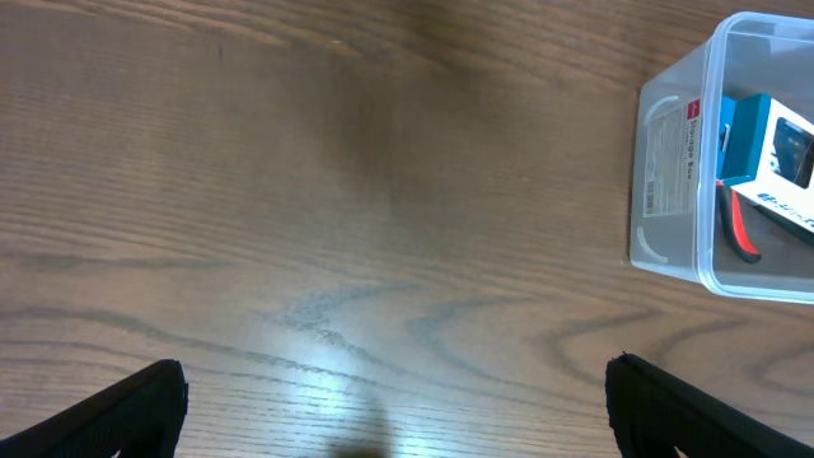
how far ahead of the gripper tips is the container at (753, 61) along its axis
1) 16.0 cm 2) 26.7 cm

2

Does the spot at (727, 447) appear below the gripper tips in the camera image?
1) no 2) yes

2

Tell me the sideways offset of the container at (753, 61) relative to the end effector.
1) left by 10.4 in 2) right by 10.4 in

2

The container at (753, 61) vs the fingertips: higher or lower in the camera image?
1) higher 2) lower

1

